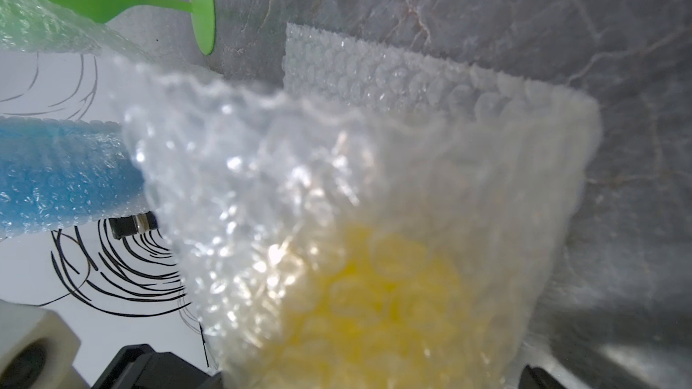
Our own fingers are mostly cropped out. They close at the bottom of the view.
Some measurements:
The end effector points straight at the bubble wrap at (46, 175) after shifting 10.2 inches to the left and 0.4 inches up.
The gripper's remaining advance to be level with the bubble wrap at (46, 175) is 6.0 inches.
